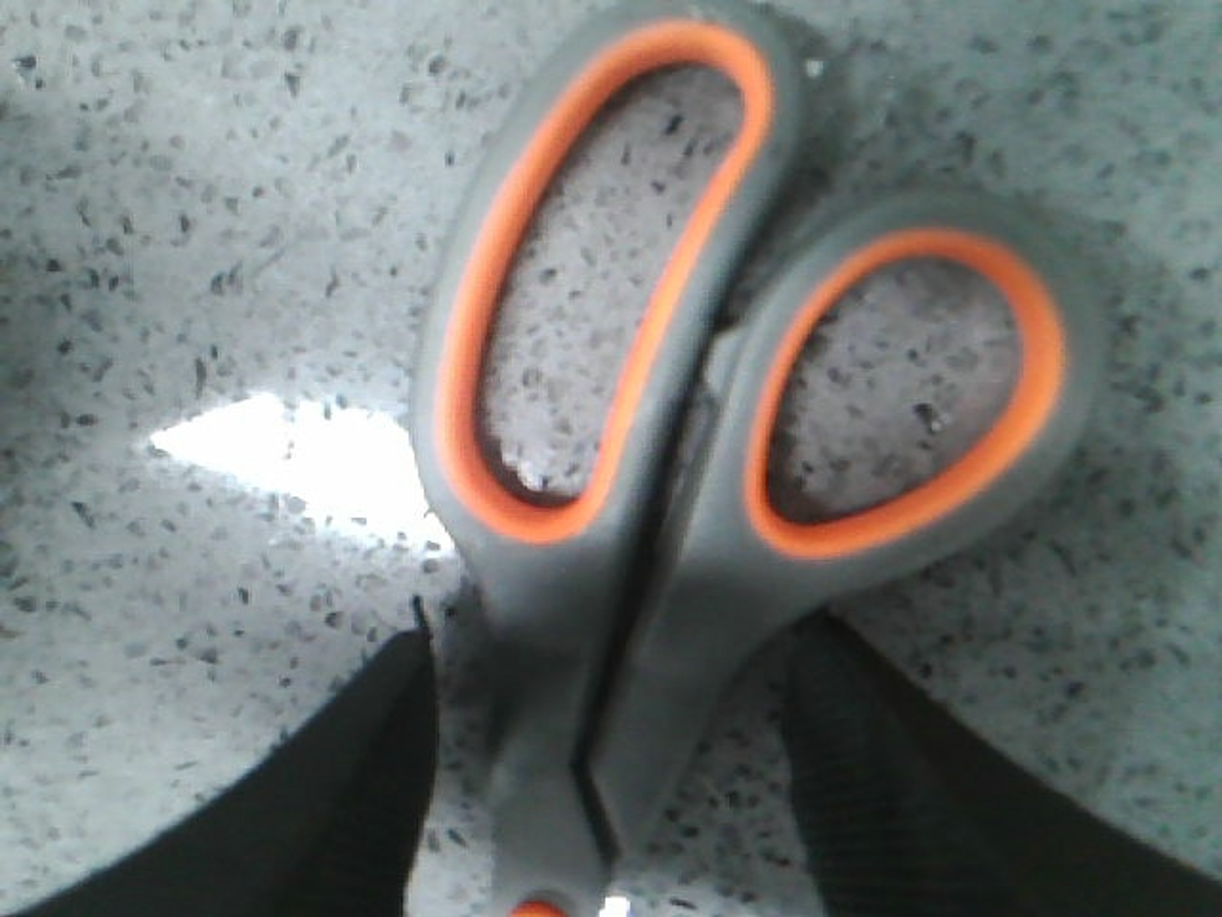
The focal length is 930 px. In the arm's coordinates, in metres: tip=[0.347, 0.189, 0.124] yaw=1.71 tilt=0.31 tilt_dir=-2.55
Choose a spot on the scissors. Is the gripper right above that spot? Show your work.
Scissors: pixel (604, 711)
Where the gripper would land: (625, 688)
Offset right in the image ≈ -0.004 m
Offset up in the image ≈ -0.004 m
Image right, in the arm's axes = (cos(yaw), sin(yaw)) = (cos(1.71), sin(1.71)) = (-0.139, 0.990)
Image up, in the arm's axes = (-sin(yaw), cos(yaw)) = (-0.990, -0.139)
Move = offset right × image right + offset up × image up = -0.004 × (-0.139, 0.990) + (-0.004) × (-0.990, -0.139) = (0.005, -0.003) m
New position = tip + move = (0.347, 0.189) + (0.005, -0.003) = (0.352, 0.186) m
Distance to move = √(0.005² + (-0.003)²) = 0.006 m
Lined up (within 0.02 m)? 0.006 < 0.02, so yes
